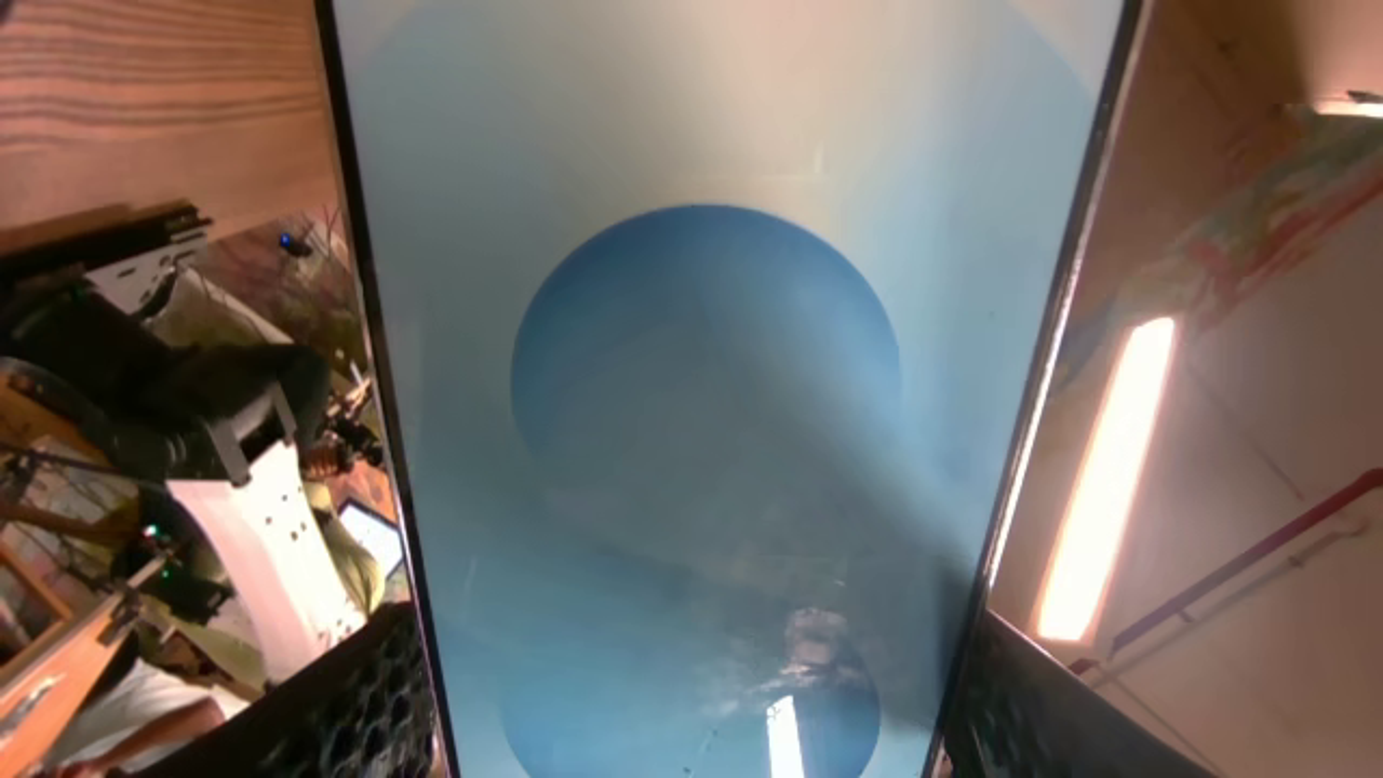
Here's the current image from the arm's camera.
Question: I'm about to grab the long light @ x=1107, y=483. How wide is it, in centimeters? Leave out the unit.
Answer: 15.7

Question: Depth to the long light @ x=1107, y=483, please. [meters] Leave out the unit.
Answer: 2.069

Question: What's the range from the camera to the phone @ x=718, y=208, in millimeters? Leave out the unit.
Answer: 67

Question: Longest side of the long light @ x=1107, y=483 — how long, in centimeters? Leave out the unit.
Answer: 101.5

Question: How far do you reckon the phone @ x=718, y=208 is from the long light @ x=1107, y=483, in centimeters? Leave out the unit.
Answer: 236.8

